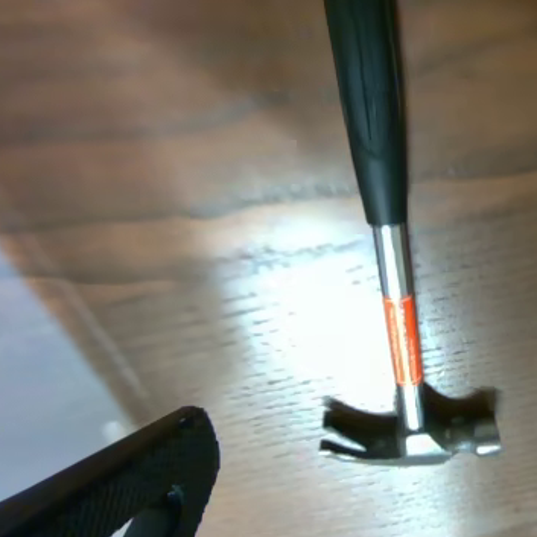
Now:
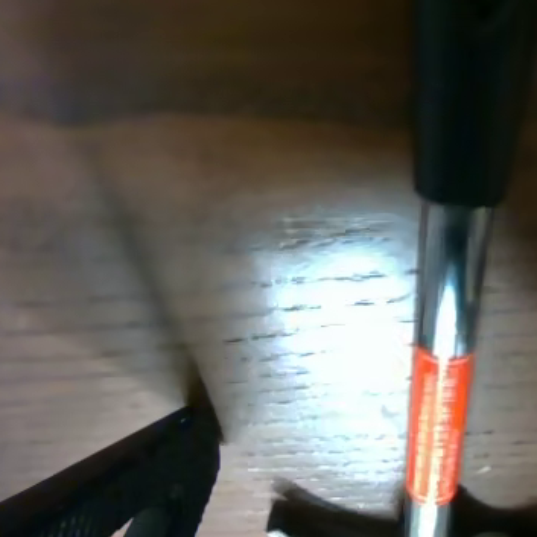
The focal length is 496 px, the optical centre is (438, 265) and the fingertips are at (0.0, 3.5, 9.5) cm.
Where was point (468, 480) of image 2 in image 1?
[435, 381]
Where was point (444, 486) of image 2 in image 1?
[413, 373]
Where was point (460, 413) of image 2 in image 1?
[412, 328]
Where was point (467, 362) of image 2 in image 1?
[410, 300]
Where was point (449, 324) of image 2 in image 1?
[395, 281]
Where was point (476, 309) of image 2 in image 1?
[411, 277]
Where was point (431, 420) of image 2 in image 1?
[397, 334]
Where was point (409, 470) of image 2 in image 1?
[395, 371]
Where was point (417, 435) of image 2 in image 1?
[392, 345]
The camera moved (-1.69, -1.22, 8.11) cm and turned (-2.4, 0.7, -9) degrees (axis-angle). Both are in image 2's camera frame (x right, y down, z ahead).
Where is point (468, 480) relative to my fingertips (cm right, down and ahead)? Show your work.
In image 1: (435, 381)
Lens distortion: small
Corrected for the turn = (435, 381) rotated by (2.4, -0.7, 9) degrees = (413, 357)
Shift in y = 357 - 480 = -123 px
Pixels from centre = 357 - 265 = 92 px
Depth = (focal length * move down - pixels from centre * move ahead) / shift = (496 * (-1.22) - 92 * 8.11) / (-123) = (-605.12 - 746.12) / (-123) = -1351.24 / (-123) = 11.0 cm
Right of the camera = (x - centre x) * depth / focal length = (468 - 438) * 11.0 / 496 = 0.7 cm
Down from the camera = (y - centre y) * depth / focal length = (480 - 265) * 11.0 / 496 = 4.8 cm
Offset = (right, down, depth) - fingertips = (0.7, 4.8, 11.0) - (0.0, 3.5, 9.5) = (0.7, 1.3, 1.5) cm
Between the fingers? no
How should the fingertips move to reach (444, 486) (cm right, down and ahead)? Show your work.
In image 1: (413, 373)
Lens distortion: small
Corrected for the turn = (413, 373) rotated by (2.4, -0.7, 9) degrees = (392, 346)
Shift in y = 346 - 486 = -140 px
Pixels from centre = 346 - 265 = 81 px
Depth = (focal length * move down - pixels from centre * move ahead) / shift = (496 * (-1.22) - 81 * 8.11) / (-140) = (-605.12 - 656.91) / (-140) = -1262.03 / (-140) = 9.0 cm
Right of the camera = (x - centre x) * depth / focal length = (444 - 438) * 9.0 / 496 = 0.1 cm
Down from the camera = (y - centre y) * depth / focal length = (486 - 265) * 9.0 / 496 = 4.0 cm
Offset = (right, down, depth) - fingertips = (0.1, 4.0, 9.0) - (0.0, 3.5, 9.5) = (0.1, 0.5, -0.5) cm
Between the fingers? yes
